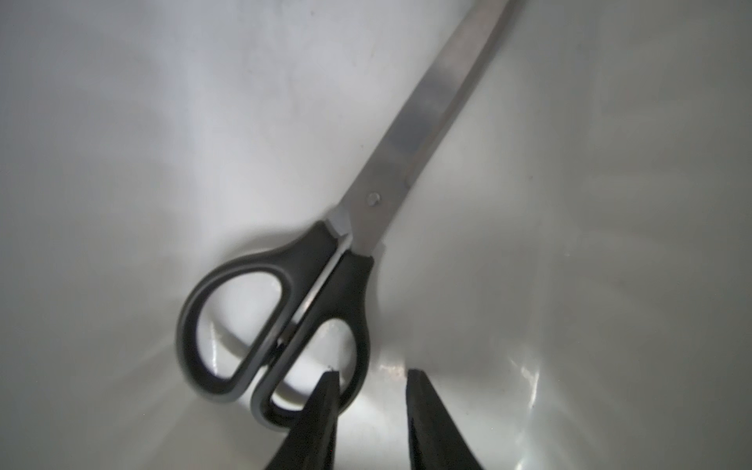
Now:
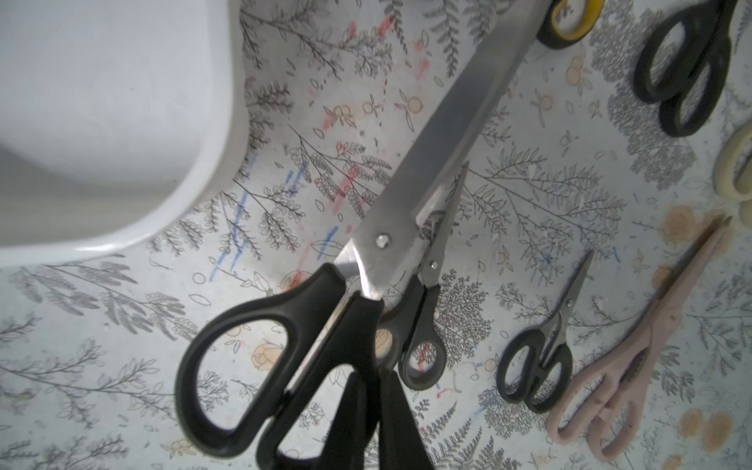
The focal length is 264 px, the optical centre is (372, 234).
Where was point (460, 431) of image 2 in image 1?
out of view
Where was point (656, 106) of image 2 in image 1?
out of view
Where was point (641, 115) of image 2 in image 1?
out of view
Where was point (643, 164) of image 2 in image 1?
out of view
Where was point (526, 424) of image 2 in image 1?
out of view
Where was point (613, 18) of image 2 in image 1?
out of view
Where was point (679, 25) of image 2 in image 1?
out of view
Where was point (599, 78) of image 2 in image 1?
out of view
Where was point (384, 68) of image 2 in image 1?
out of view
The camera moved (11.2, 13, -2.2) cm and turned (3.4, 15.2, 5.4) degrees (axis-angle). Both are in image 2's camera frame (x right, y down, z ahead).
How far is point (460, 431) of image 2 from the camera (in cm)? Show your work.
In image 1: out of view, so can't triangulate
Depth ~ 19.2 cm
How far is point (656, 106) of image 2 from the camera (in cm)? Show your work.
In image 1: out of view, so can't triangulate
Depth ~ 18.4 cm
